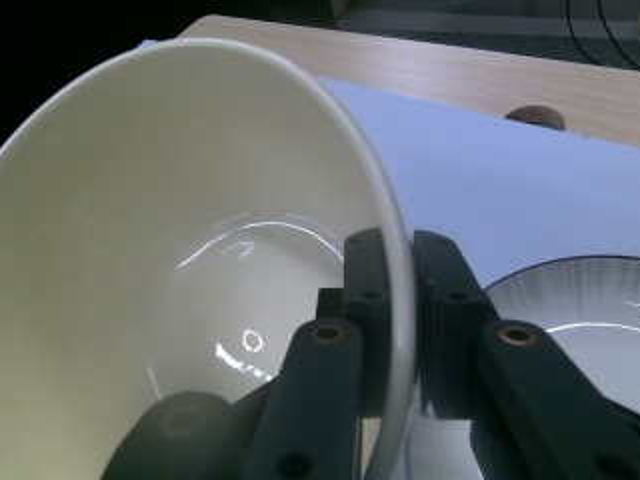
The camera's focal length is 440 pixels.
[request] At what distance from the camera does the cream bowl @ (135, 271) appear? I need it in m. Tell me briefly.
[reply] Around 0.155 meters.
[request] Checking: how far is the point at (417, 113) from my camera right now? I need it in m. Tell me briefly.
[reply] It's 0.355 meters away.
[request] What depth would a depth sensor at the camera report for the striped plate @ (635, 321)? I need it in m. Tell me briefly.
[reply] Somewhere near 0.203 meters.
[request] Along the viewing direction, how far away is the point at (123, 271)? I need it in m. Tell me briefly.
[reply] Its depth is about 0.155 meters.
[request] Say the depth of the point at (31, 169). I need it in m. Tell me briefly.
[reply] The depth is 0.132 meters.
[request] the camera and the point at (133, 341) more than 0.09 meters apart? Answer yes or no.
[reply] yes
